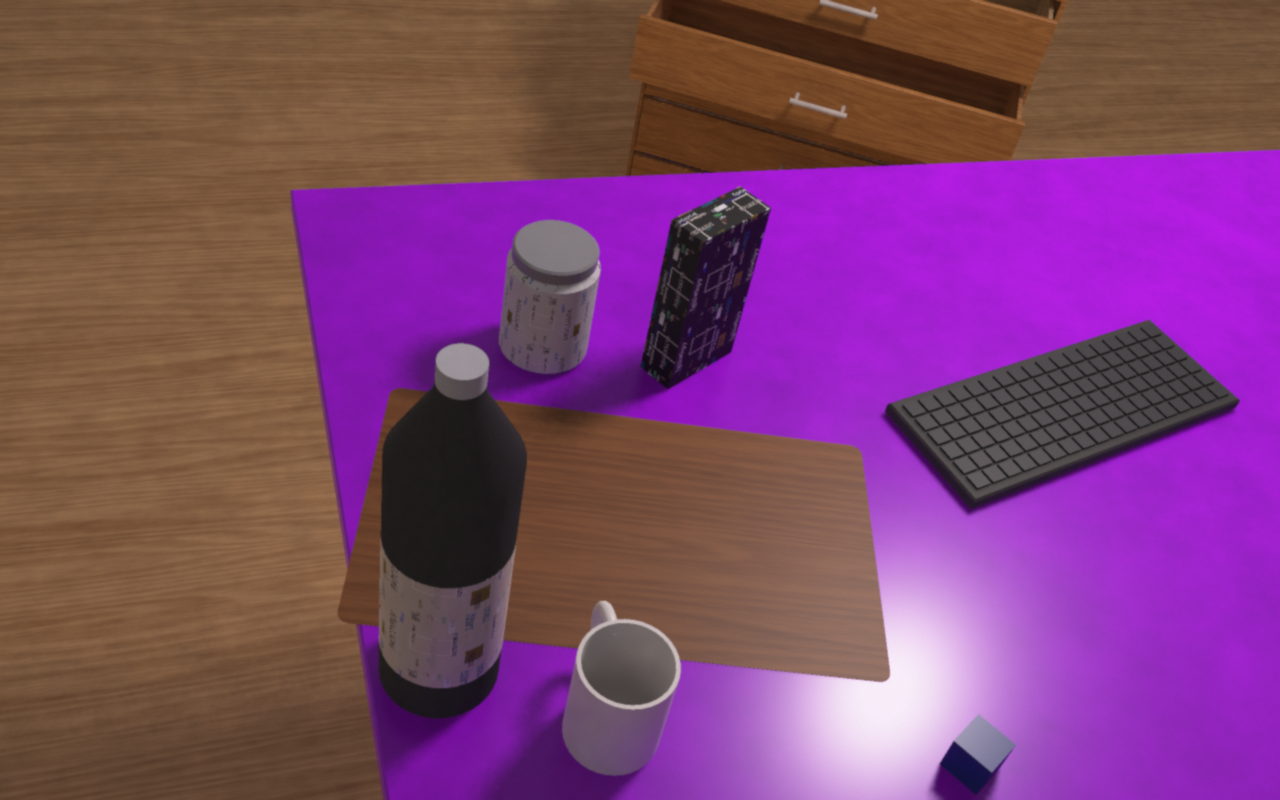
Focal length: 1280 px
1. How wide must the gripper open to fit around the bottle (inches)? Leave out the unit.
3.3
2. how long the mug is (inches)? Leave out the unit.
4.3
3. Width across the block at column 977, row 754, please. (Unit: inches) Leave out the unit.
1.8
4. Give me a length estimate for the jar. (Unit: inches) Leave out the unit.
5.4
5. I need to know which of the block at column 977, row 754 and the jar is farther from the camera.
jar
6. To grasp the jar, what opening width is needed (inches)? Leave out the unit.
3.1
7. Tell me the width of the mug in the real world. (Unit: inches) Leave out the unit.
2.7
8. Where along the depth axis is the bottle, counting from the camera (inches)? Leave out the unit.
30.4
